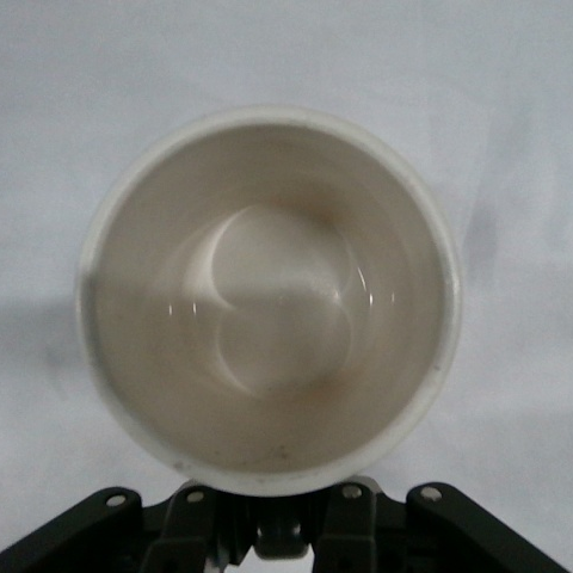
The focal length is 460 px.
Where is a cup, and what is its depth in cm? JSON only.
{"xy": [269, 293], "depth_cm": 17.5}
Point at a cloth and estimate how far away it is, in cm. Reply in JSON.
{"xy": [542, 114], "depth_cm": 19.2}
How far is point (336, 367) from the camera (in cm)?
17.9
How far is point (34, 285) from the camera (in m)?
0.214
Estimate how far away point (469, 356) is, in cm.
20.1
